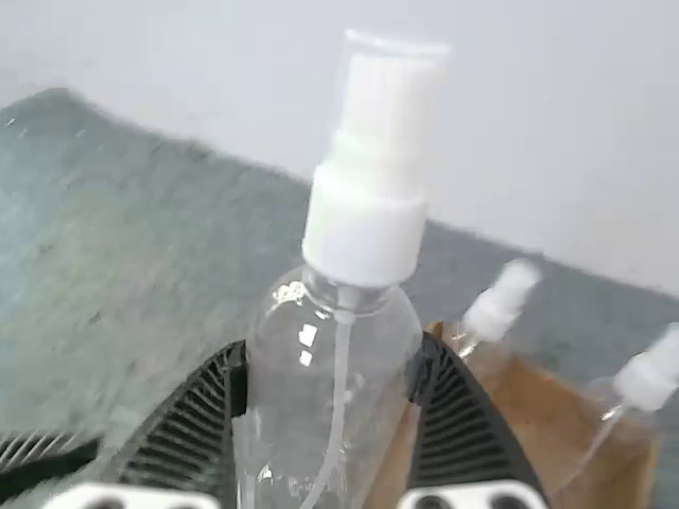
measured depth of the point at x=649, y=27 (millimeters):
373
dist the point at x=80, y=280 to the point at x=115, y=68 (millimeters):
324
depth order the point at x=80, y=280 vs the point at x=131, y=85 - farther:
point at x=131, y=85
